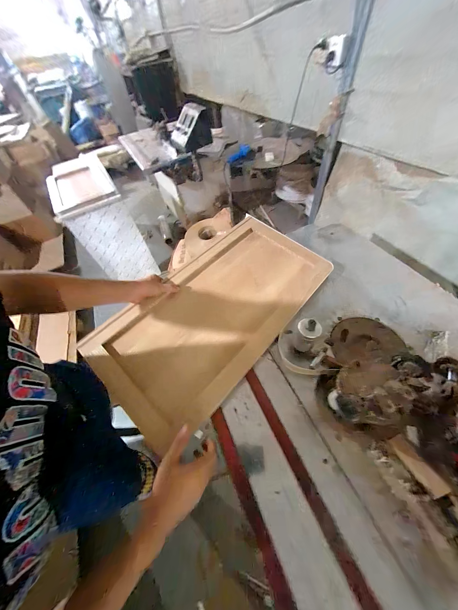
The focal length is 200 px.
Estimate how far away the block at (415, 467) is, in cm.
39.9
